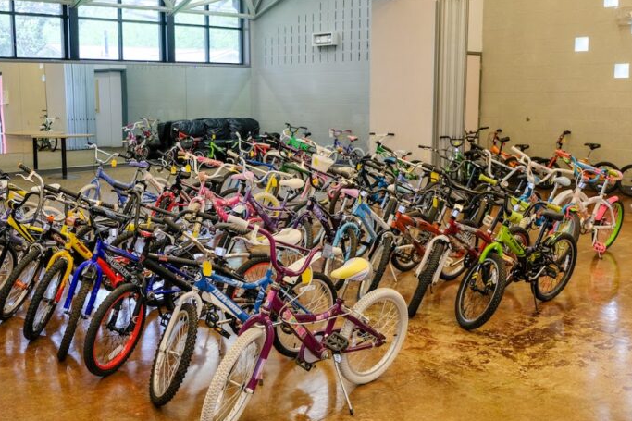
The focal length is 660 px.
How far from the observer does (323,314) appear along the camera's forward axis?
280 centimetres

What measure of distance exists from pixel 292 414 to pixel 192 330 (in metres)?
0.56

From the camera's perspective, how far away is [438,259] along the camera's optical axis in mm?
3741

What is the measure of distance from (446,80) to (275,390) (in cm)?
639

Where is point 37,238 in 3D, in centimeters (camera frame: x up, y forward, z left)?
(-17, 385, 167)

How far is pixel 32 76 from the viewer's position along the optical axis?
9.18 metres

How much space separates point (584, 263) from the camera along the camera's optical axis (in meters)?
5.42

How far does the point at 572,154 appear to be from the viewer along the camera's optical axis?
9.20 metres

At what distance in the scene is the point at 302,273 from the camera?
8.94 ft

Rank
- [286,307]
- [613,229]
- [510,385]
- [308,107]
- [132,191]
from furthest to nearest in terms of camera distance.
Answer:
[308,107], [613,229], [132,191], [510,385], [286,307]

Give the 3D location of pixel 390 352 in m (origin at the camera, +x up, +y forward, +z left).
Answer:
(-0.68, 3.28, -0.35)

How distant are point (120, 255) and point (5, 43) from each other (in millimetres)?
10019

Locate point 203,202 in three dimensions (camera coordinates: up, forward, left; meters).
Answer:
(0.05, 4.25, 0.73)

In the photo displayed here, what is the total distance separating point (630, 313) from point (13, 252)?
3.82 m

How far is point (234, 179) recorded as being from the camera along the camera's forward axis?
5905 millimetres

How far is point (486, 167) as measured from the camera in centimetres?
711

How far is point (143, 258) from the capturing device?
2.85m

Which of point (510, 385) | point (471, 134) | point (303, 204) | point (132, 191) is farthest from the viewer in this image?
point (471, 134)

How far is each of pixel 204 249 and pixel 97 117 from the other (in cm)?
752

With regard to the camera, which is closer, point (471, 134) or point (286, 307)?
point (286, 307)

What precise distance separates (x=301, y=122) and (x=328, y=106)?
635 millimetres

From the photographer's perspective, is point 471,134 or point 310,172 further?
point 471,134
